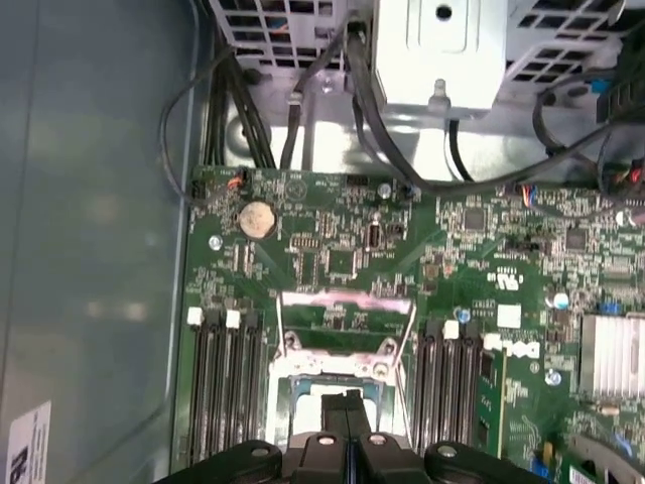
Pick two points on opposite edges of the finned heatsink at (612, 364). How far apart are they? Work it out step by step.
True size ~ 4.3 cm
Opposite edges: (611, 396), (615, 316)
Size in the image = sqrt((615 - 611)**2 + (396 - 316)**2) = 80 px
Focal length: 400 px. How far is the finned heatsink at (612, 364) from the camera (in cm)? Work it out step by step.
Depth = focal length * true size / size in the image = 400 * 4.3 / 80 = 21.5 cm
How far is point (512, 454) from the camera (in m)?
0.22
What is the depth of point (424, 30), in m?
0.15
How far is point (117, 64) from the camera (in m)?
0.15
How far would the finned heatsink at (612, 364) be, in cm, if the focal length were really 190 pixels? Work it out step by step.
Depth = focal length * true size / size in the image = 190 * 4.3 / 80 = 10.2 cm
